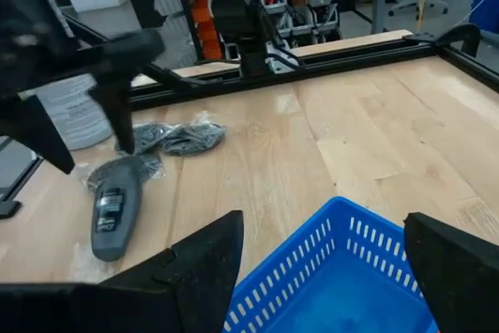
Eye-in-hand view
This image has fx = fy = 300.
**Question:** How far do I need to slide sideways to line up with the bottle in cm? Round it.
**Answer:** left 20 cm

**Question:** What advance is still needed to bring the fingertips level with the blue basket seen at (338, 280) in cm? Round it.
**Answer:** about 12 cm

**Question:** Operator check: the blue basket left or right of TCP?
**Answer:** right

**Question:** Along the approach direction, how far must the gripper still advance to reach the bottle in cm? Round it.
**Answer:** about 19 cm

**Question:** wrist camera vertical offset from the tool axis to the blue basket
Measure in cm. Round it.
**Answer:** down 13 cm

